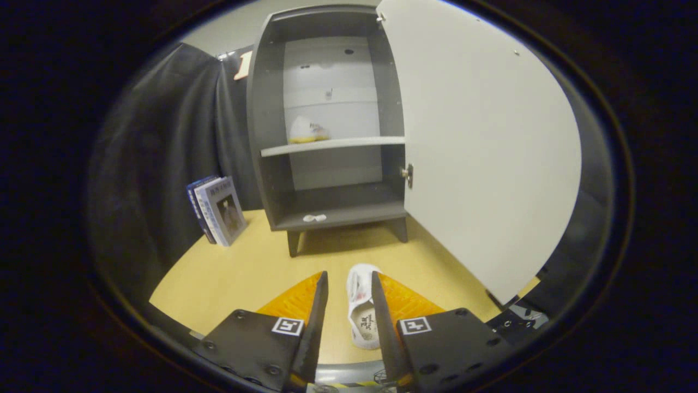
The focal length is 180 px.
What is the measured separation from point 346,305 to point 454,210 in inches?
11.08

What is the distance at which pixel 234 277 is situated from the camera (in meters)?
0.358

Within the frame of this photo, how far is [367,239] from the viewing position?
0.533m

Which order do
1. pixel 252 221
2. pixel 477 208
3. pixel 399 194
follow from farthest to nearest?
pixel 252 221 > pixel 399 194 > pixel 477 208

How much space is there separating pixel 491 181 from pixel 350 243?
425 mm

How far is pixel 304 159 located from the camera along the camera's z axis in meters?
0.613

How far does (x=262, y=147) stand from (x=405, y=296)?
411 millimetres

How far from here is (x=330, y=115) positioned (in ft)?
1.853

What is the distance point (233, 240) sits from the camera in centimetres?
53.5

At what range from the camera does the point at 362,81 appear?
51.6 cm

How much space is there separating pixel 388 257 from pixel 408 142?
1.075 feet

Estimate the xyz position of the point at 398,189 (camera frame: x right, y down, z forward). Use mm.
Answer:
(132, -47, 510)

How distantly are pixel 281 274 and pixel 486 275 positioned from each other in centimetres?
42.9

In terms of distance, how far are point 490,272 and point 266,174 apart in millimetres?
474

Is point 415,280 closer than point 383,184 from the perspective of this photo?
Yes

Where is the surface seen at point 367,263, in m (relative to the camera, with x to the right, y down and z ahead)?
(0.035, 0.171, 0.425)

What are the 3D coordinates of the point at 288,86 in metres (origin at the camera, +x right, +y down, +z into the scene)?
(-0.237, -0.492, 0.488)

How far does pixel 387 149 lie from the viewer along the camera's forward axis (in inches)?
21.60

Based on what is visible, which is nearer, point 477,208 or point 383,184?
point 477,208

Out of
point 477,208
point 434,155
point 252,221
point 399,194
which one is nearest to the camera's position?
point 477,208

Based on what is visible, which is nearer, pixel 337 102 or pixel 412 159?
pixel 412 159

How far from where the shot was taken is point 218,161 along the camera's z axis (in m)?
0.739

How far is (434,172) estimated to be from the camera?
291 mm
